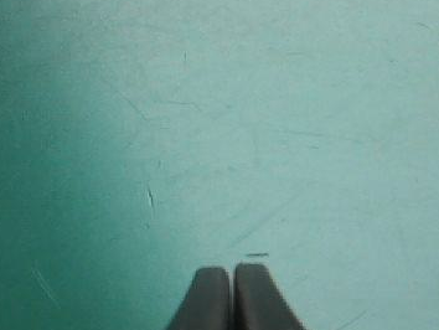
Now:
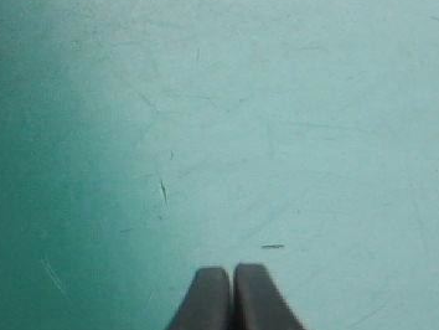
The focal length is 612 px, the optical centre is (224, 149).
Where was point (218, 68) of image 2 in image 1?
[205, 74]
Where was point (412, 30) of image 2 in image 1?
[397, 36]
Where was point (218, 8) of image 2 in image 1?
[206, 11]
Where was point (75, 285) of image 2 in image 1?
[65, 293]
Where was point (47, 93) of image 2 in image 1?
[35, 98]
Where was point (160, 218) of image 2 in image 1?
[148, 226]
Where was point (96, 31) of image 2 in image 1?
[83, 34]
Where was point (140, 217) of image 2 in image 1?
[128, 225]
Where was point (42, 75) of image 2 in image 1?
[30, 79]
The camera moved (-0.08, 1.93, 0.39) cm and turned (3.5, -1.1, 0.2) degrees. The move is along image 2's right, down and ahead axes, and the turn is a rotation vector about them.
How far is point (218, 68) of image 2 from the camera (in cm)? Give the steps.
In image 1: (205, 74)
Lens distortion: small
Corrected for the turn = (205, 74) rotated by (-3.5, 1.1, -0.2) degrees = (217, 112)
Parallax in y = 112 - 68 = 44 px
Pixels from centre = 112 - 149 = -37 px
Depth = (focal length * move down - pixels from centre * move ahead) / parallax = (612 * 1.93 - (-37) * 0.39) / 44 = (1181.16 - (-14.43)) / 44 = 1195.59 / 44 = 27.2 cm
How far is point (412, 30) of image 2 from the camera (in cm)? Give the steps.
In image 1: (397, 36)
Lens distortion: small
Corrected for the turn = (397, 36) rotated by (-3.5, 1.1, -0.2) degrees = (408, 73)
Parallax in y = 73 - 30 = 43 px
Pixels from centre = 73 - 149 = -76 px
Depth = (focal length * move down - pixels from centre * move ahead) / parallax = (612 * 1.93 - (-76) * 0.39) / 43 = (1181.16 - (-29.64)) / 43 = 1210.8 / 43 = 28.2 cm
